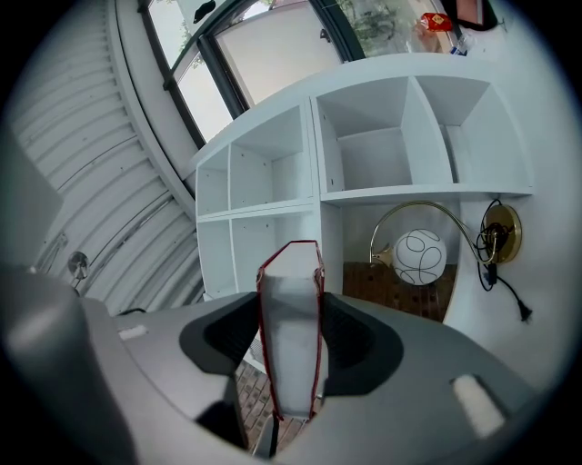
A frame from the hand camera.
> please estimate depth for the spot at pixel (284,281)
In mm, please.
94
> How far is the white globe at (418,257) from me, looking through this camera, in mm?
221
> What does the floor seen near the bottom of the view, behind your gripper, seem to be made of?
Brick or brick-like tiles
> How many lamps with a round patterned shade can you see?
There is one.
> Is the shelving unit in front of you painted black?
No, the shelving unit is white.
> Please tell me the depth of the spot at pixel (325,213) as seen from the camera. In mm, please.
319
